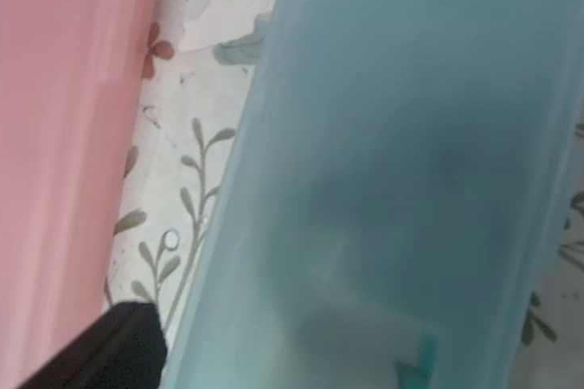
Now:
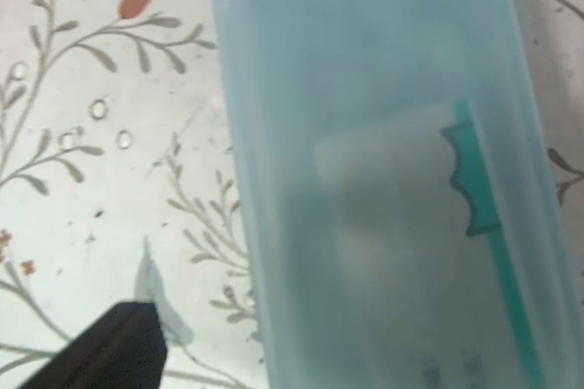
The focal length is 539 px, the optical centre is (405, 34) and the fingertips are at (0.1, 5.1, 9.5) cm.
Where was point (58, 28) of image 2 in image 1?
[211, 191]
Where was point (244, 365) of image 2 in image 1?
out of view
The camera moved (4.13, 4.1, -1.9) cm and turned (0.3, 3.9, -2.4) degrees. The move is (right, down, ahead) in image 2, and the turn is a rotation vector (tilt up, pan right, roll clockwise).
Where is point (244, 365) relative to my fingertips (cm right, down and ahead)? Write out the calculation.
Match in image 1: out of view, so can't triangulate
Depth by eye ≈ 14.4 cm
Right of the camera ≈ -4.3 cm
Down from the camera ≈ 8.3 cm
From the fingertips = (right, down, depth) − fingertips = (-4.3, 8.3, 14.4) − (0.1, 5.1, 9.5) = (-4.4, 3.2, 4.9) cm
Between the fingers? no
